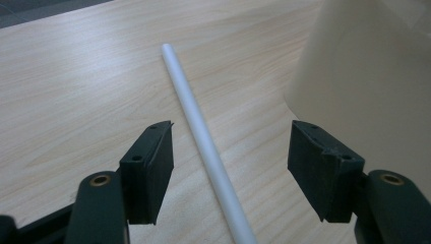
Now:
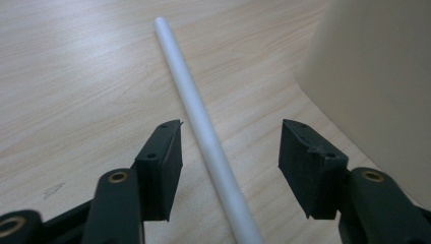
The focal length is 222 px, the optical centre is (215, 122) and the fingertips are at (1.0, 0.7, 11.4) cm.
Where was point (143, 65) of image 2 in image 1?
[152, 85]
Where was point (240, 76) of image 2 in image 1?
[236, 96]
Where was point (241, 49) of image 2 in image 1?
[237, 71]
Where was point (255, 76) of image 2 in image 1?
[249, 96]
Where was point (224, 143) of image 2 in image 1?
[222, 154]
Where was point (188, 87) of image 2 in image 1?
[191, 106]
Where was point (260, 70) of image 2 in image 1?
[253, 90]
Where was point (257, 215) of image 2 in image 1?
[250, 214]
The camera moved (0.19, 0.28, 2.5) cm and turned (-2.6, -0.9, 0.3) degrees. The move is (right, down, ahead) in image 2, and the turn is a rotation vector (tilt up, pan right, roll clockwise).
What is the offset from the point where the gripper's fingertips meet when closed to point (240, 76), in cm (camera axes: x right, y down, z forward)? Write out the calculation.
Same point in image 1: (236, 96)
Lens distortion: small, but there's too little parallax to triangulate reliably
Depth ≈ 17.0 cm
Right of the camera = (x - centre x) * depth / focal length = (240 - 215) * 17.0 / 222 = 1.9 cm
Down from the camera = (y - centre y) * depth / focal length = (76 - 122) * 17.0 / 222 = -3.5 cm
From the fingertips = (right, down, depth) - fingertips = (1.9, -3.5, 17.0) - (1.0, 0.7, 11.4) = (0.9, -4.2, 5.6) cm
Between the fingers? no
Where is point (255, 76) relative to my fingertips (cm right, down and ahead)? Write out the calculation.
Same point in image 1: (249, 96)
Lens distortion: small
Without the rotation = (249, 96) rotated by (2.6, 0.9, -0.3) degrees = (253, 85)
Shift in y = 85 - 76 = 9 px, too small to triangulate
Depth ≈ 17.1 cm
Right of the camera = (x - centre x) * depth / focal length = (255 - 215) * 17.1 / 222 = 3.1 cm
Down from the camera = (y - centre y) * depth / focal length = (76 - 122) * 17.1 / 222 = -3.5 cm
From the fingertips = (right, down, depth) - fingertips = (3.1, -3.5, 17.1) - (1.0, 0.7, 11.4) = (2.1, -4.2, 5.7) cm
Between the fingers? no
